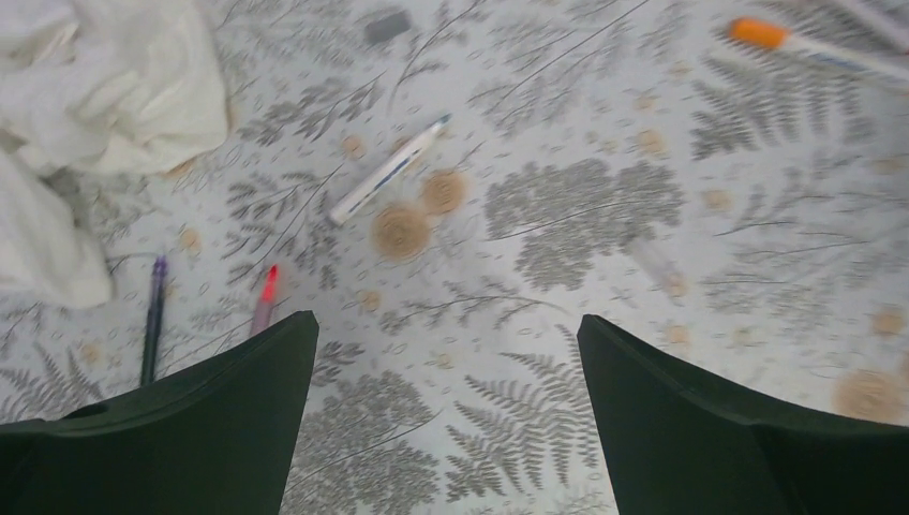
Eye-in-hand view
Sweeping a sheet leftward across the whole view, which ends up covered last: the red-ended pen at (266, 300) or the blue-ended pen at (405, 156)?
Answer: the red-ended pen
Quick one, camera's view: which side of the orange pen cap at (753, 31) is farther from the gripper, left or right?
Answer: right
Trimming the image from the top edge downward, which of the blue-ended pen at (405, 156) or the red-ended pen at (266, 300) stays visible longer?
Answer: the red-ended pen
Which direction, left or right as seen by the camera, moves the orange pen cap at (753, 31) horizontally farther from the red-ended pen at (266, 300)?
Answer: right
